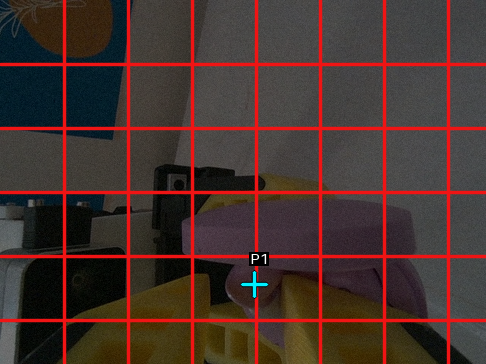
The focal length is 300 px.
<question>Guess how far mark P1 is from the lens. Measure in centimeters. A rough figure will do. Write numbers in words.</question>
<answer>Eight centimetres.</answer>
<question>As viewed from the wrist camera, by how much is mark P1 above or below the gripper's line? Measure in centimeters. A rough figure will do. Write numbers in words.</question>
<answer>Up: one centimetre.</answer>
